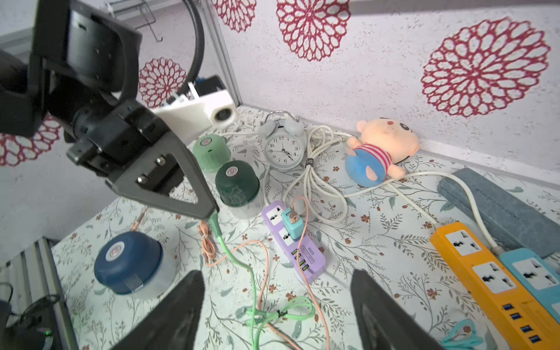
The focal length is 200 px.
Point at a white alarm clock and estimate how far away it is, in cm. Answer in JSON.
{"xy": [283, 148], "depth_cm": 48.9}
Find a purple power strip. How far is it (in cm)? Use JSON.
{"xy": [293, 239], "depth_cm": 35.7}
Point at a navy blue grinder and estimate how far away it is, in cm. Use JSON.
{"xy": [127, 263], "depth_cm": 30.8}
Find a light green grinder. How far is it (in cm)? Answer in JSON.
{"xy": [211, 151], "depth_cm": 46.9}
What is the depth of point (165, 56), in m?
0.62
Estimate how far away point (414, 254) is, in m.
0.34
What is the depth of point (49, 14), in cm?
15.3
